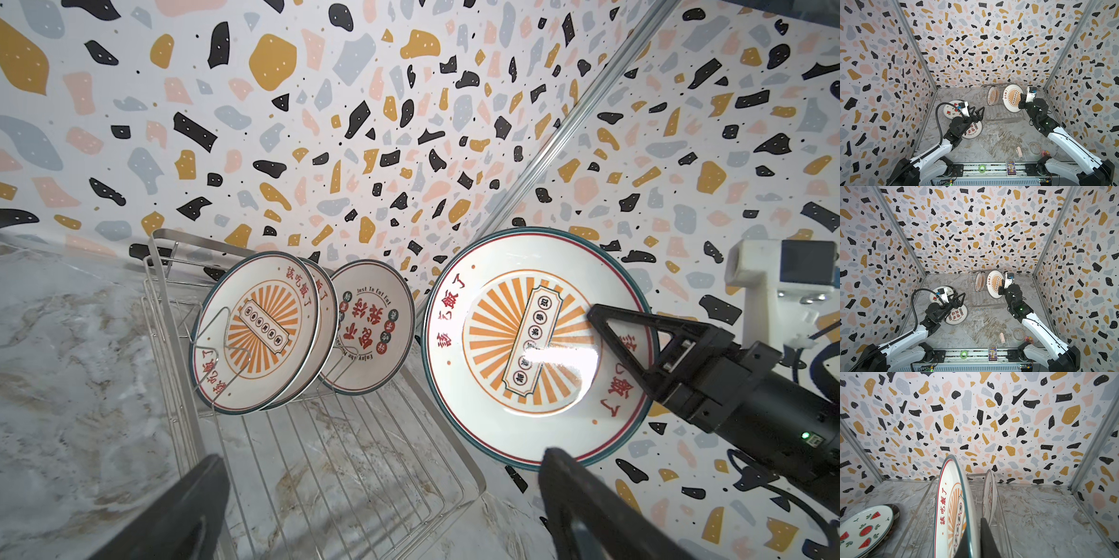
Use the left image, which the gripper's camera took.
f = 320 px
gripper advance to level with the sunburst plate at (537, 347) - 17cm
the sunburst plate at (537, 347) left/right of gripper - right
